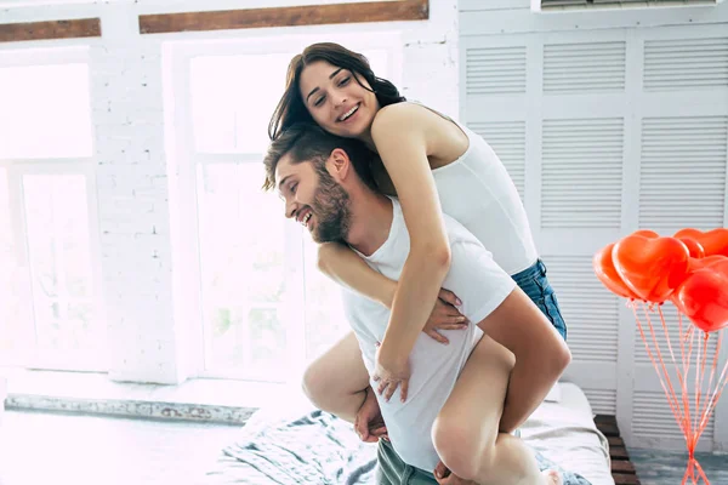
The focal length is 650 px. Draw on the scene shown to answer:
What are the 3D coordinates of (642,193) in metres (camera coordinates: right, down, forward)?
(1.45, -0.26, 3.39)

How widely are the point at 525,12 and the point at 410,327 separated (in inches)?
106

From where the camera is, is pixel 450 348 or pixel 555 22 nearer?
pixel 450 348

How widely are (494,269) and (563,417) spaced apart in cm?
221

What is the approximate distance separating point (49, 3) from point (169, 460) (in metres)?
2.94

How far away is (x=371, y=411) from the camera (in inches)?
61.6

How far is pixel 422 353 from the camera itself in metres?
1.29

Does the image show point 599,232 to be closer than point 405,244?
No

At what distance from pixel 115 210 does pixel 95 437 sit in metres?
1.41

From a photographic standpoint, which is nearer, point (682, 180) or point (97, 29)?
point (682, 180)

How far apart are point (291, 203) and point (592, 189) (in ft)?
8.39

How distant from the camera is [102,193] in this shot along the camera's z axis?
13.9ft

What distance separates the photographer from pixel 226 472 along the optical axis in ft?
8.83

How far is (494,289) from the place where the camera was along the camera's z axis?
1146 millimetres

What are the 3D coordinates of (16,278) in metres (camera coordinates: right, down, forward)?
(-2.49, 0.26, 4.67)

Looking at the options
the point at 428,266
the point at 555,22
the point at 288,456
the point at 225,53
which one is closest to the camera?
the point at 428,266

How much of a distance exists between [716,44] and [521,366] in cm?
274

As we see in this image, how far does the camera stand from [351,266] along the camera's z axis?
1331 mm

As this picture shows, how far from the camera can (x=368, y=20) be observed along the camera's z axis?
12.3ft

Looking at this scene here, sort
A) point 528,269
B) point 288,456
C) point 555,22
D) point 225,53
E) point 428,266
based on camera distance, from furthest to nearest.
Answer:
point 225,53 > point 555,22 > point 288,456 > point 528,269 > point 428,266

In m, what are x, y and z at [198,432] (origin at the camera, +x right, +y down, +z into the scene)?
(-0.99, 1.14, 3.91)

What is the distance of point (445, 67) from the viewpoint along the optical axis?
3.68 metres

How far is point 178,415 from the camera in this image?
13.4ft
